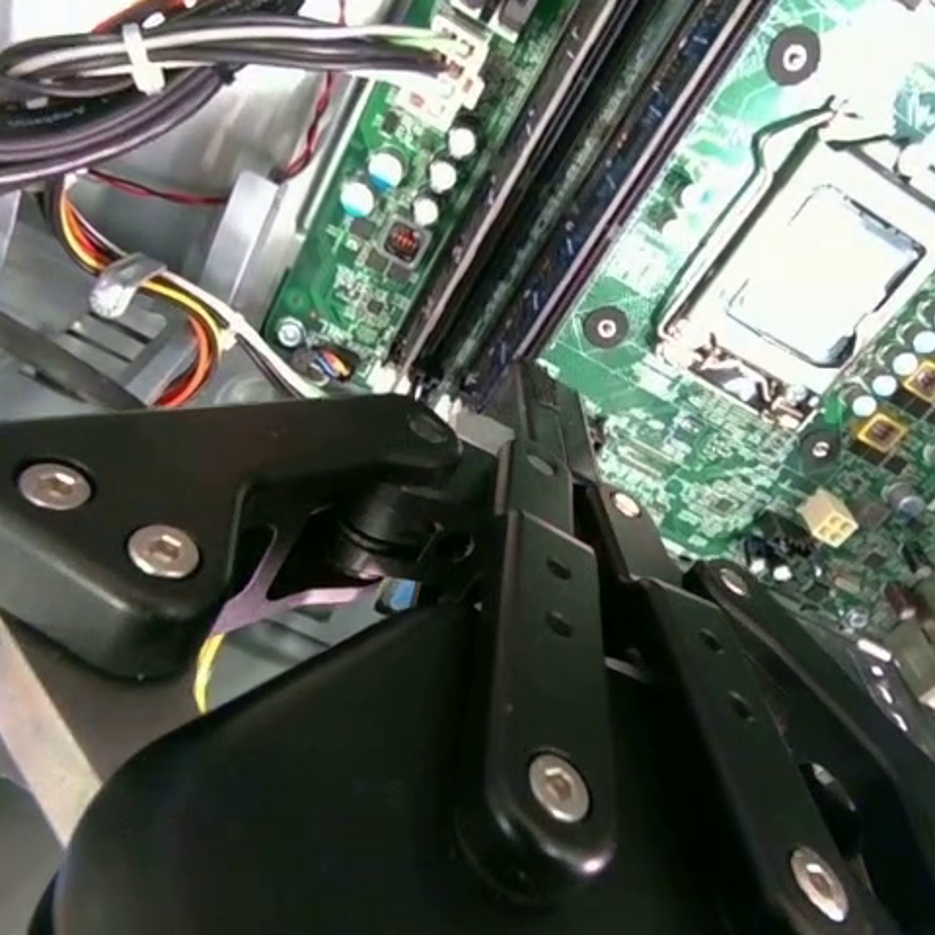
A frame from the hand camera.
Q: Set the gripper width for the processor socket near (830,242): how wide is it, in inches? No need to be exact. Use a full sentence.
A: The span of the processor socket near (830,242) from edge to edge is 2 in.
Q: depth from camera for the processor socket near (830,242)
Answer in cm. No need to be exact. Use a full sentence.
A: The camera sees the processor socket near (830,242) at a depth of 19 cm.
